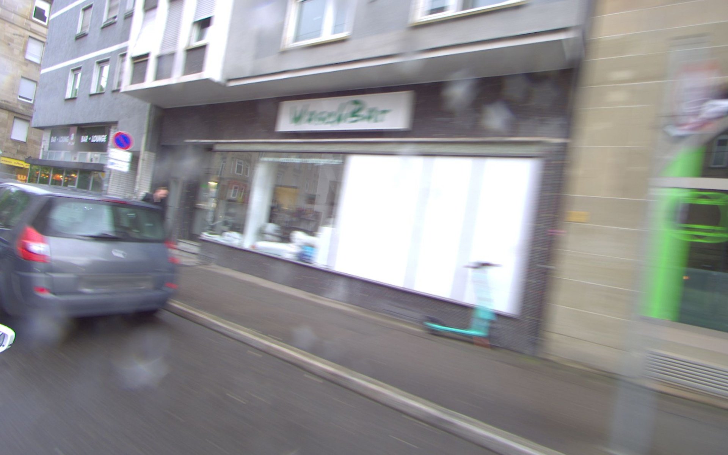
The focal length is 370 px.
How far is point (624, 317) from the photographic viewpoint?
4.91 metres

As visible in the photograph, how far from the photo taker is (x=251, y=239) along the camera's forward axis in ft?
31.0

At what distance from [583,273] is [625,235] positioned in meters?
0.70

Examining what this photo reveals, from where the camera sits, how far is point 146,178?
12414 millimetres

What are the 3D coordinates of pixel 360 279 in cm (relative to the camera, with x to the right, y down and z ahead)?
(-10, 78, 721)

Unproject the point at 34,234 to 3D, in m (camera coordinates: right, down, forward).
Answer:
(-3.39, -0.04, 3.83)

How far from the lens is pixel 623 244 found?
4.99m

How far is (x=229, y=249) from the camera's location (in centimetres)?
956

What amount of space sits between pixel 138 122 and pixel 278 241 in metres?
7.46

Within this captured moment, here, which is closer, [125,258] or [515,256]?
[125,258]

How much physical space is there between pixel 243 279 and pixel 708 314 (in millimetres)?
8020

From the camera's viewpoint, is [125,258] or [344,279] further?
[344,279]

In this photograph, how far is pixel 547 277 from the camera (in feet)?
18.3

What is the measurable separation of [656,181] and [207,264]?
376 inches

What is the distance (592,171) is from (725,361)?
263 cm

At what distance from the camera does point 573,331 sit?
5203mm

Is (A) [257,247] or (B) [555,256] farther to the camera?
(A) [257,247]

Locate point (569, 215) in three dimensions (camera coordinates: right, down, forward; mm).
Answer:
(2937, -313, 5401)

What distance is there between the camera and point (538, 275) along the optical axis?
5513mm

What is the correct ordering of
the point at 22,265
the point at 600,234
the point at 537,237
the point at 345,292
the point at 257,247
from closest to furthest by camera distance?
the point at 22,265, the point at 600,234, the point at 537,237, the point at 345,292, the point at 257,247

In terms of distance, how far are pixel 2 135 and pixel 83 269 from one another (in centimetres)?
3725

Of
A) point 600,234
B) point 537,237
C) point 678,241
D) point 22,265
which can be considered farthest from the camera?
point 537,237

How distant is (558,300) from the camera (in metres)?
5.35
